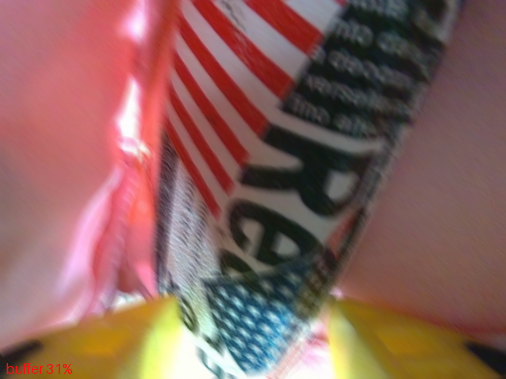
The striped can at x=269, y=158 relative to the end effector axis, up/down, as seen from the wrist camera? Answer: 5.0 centimeters up
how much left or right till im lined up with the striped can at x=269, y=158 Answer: 0.3 centimeters right
